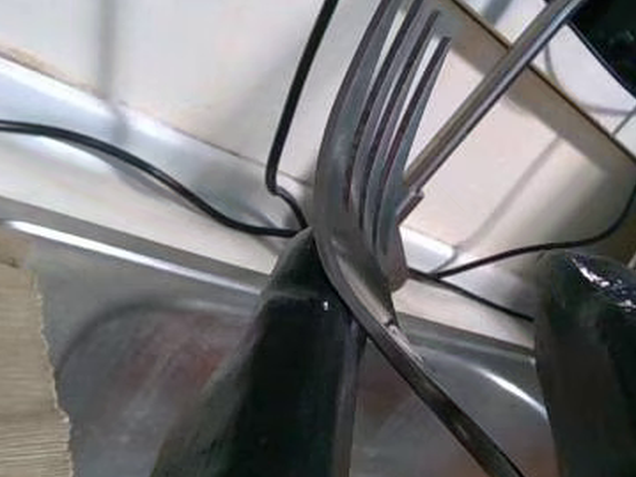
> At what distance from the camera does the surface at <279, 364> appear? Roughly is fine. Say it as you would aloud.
Seven centimetres.
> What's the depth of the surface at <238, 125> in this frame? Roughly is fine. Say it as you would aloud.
Forty-eight centimetres.
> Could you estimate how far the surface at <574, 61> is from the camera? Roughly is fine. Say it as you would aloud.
Fifty-two centimetres.
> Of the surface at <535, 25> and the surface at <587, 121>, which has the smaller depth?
The surface at <535, 25>.
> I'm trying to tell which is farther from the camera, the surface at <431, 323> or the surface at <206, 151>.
The surface at <431, 323>.
